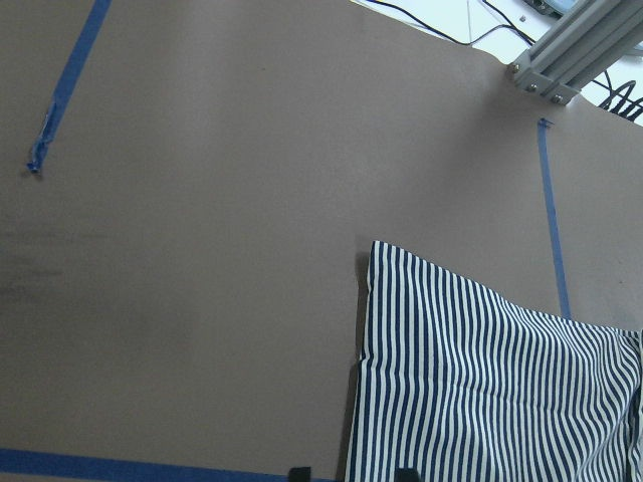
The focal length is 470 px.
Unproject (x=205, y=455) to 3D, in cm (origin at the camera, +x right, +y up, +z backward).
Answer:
(-6.2, -11.3, -24.8)

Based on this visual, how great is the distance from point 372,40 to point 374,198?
164mm

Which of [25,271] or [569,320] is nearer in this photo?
[25,271]

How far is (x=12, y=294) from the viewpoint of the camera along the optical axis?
243 mm

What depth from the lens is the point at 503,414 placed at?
0.320 meters

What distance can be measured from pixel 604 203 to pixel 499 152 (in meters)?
0.126

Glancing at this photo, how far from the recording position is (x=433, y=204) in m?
0.376

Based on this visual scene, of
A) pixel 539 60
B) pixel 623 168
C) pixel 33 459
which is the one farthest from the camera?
pixel 623 168

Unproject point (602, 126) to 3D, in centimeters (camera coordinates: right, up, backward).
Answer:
(30.5, 12.8, -50.8)

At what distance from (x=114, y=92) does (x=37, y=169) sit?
0.242 ft

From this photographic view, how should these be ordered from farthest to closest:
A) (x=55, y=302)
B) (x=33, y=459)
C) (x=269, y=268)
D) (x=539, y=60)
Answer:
(x=539, y=60) → (x=269, y=268) → (x=55, y=302) → (x=33, y=459)

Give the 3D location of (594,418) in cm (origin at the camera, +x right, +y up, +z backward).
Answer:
(20.1, -12.9, -34.4)

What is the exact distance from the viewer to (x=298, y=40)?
0.389 metres

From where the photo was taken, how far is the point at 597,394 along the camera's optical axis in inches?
13.89

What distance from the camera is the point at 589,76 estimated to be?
45.1cm

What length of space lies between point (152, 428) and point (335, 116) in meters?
0.256

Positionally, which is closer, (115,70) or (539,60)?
(115,70)

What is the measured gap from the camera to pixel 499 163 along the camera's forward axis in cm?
42.4

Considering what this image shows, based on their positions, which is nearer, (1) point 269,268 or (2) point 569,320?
(1) point 269,268

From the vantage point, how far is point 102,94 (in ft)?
1.002

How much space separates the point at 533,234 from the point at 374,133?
16.5 cm

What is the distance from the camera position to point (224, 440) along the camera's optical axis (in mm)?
254

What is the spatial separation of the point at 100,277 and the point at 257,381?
0.107 meters
